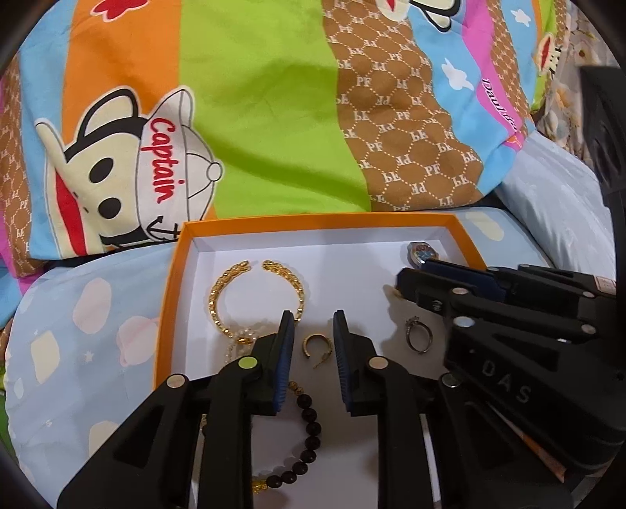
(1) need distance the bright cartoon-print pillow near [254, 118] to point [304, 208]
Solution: around 9.7 centimetres
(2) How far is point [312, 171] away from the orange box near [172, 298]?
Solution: around 15.7 centimetres
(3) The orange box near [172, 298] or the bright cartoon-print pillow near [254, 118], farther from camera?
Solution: the bright cartoon-print pillow
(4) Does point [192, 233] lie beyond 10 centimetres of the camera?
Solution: yes
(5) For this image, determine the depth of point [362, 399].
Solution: around 6.5 centimetres
